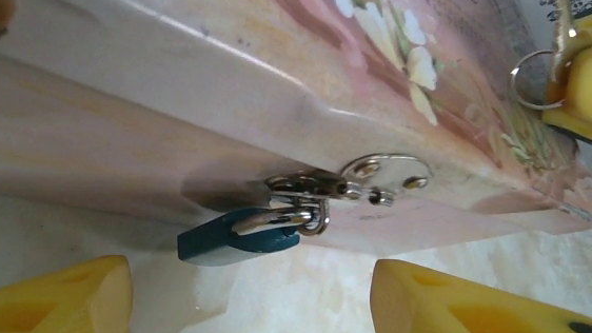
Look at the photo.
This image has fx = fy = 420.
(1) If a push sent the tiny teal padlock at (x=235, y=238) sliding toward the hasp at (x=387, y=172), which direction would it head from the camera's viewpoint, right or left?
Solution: right
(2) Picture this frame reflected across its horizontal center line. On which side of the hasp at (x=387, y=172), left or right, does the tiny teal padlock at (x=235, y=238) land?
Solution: left
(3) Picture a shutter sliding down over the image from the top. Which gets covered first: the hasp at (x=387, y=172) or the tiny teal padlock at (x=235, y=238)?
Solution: the hasp
